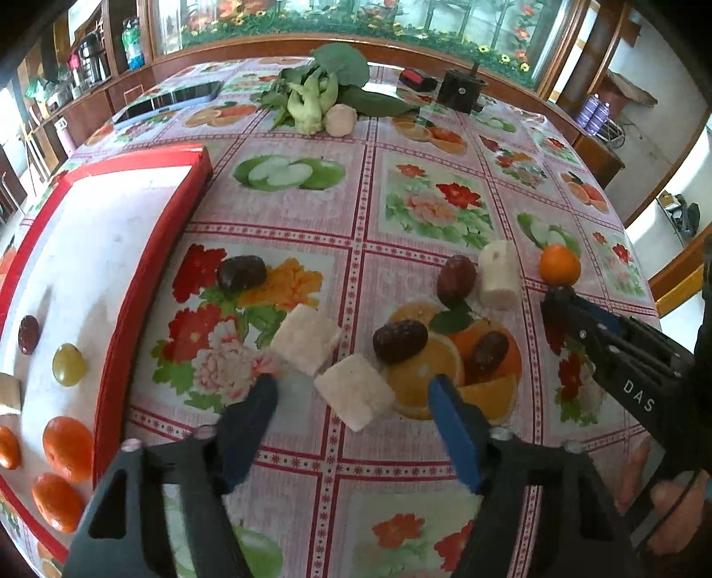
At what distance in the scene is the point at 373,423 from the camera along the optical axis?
0.389 ft

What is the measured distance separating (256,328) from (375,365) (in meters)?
0.062

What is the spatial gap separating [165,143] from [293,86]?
0.144 meters

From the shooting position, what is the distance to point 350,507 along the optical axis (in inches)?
3.91

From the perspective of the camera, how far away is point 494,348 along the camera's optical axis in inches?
5.01

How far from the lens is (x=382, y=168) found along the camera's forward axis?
198mm

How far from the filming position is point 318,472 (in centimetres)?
10.5

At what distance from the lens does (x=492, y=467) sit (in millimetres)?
61

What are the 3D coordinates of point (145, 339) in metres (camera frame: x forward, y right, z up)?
(0.118, -0.113, -0.018)

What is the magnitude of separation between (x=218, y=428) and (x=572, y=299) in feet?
0.680

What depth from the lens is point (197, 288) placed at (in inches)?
5.33

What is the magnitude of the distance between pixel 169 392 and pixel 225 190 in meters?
0.140

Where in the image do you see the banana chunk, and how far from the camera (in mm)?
(354, 391), 102 mm

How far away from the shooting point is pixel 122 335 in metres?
0.094

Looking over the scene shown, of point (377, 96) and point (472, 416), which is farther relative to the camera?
point (377, 96)

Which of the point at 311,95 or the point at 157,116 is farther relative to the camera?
the point at 157,116

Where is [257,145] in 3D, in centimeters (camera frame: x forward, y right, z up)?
(19.9, -8.2, 14.1)
